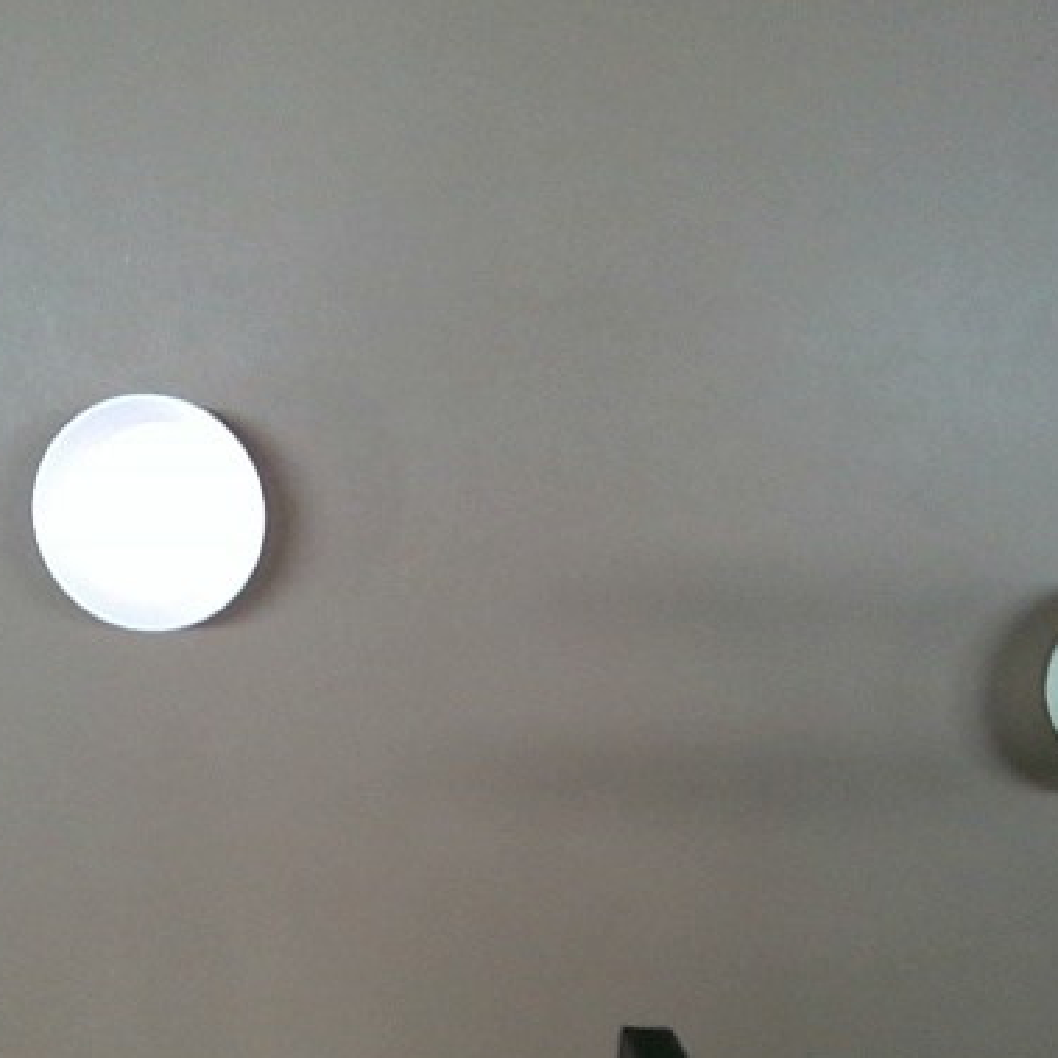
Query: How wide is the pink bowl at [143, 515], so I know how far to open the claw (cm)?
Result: Around 12.2 cm across.
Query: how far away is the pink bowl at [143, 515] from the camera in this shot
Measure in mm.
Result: The camera is 590 mm from the pink bowl at [143, 515].
